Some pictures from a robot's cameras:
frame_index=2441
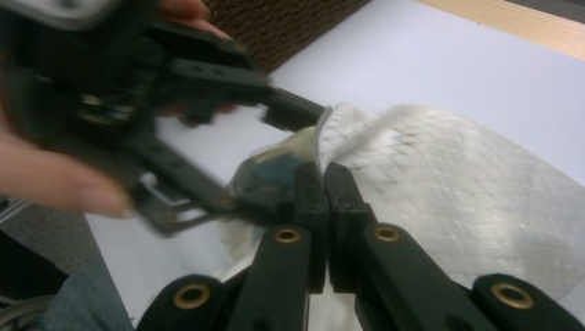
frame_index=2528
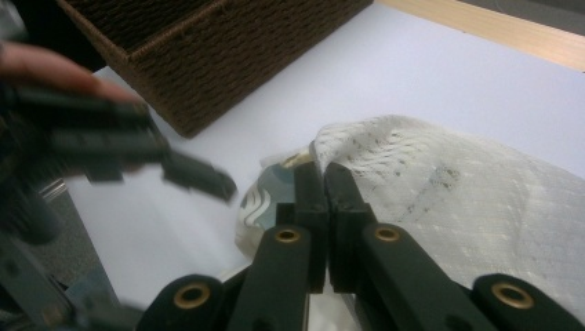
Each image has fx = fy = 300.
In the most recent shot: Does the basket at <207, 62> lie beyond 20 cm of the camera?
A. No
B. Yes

B

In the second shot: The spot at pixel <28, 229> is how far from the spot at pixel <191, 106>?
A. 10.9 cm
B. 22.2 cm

B

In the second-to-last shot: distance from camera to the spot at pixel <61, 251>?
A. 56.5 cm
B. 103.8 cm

B

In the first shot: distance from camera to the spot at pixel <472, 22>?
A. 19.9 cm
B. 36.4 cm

B

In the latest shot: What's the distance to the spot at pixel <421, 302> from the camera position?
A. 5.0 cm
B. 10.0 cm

A

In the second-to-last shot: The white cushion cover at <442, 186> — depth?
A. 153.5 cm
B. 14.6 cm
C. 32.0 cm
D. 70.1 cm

B

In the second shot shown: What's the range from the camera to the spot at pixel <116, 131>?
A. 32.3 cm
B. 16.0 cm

B

